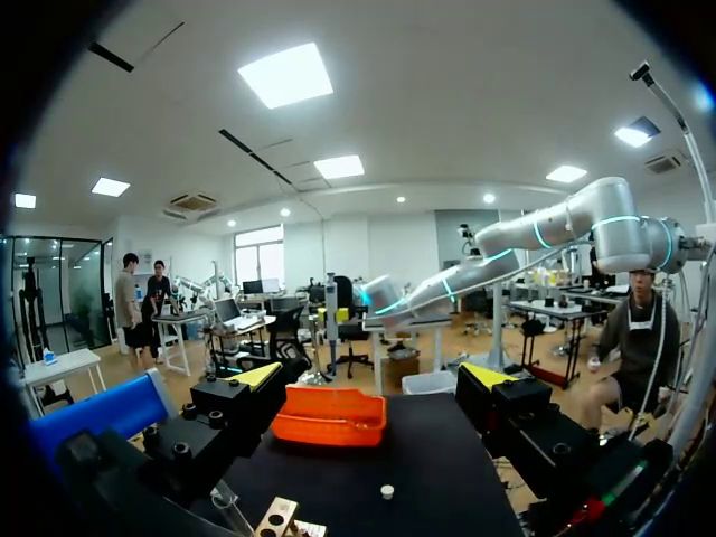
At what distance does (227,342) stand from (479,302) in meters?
4.16

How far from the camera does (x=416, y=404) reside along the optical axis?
2.074 ft

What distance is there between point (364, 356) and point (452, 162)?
2939 mm

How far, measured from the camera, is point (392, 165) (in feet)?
10.10

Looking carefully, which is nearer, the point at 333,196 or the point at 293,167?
the point at 293,167

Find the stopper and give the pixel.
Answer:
[387,489]

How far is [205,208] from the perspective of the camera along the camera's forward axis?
3576 millimetres

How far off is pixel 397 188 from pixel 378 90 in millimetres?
2350

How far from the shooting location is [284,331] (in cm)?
160.8

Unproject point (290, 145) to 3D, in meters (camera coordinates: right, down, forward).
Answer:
(-0.890, -1.513, 2.270)

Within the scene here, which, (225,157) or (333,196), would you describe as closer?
(225,157)

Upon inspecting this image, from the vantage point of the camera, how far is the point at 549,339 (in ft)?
9.31

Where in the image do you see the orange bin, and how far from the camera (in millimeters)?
(330, 413), 585 millimeters

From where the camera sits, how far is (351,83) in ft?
4.57

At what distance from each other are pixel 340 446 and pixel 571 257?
6.13 m

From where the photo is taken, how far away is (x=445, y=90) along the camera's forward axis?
1.46 m

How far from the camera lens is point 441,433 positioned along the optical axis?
18.64 inches

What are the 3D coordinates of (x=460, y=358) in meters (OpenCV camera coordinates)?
(1.009, 0.871, 2.399)

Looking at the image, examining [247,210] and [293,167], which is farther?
[247,210]
